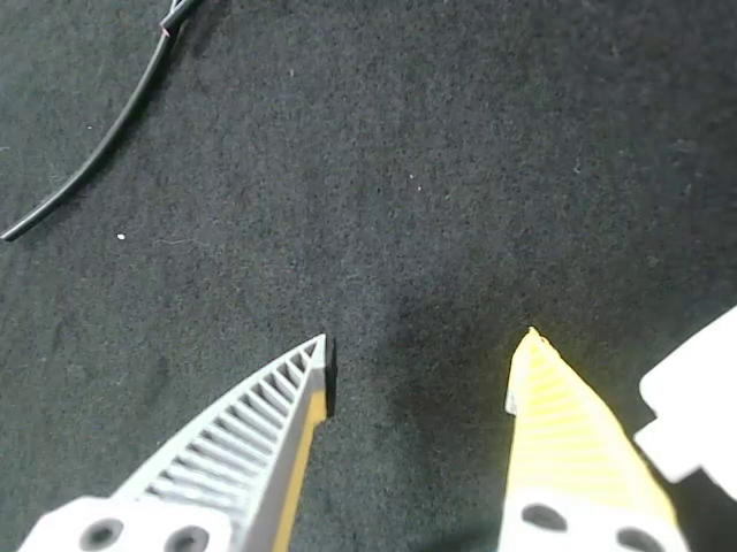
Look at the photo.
In camera coordinates, point (304, 396) has a depth of 4.1 inches.
The distance between the camera and point (426, 219) comes out to 5.6 inches.
The camera is separated from point (207, 276) by 6.4 inches.
The distance separating point (207, 276) and point (426, 219) is roughly 2.7 inches.
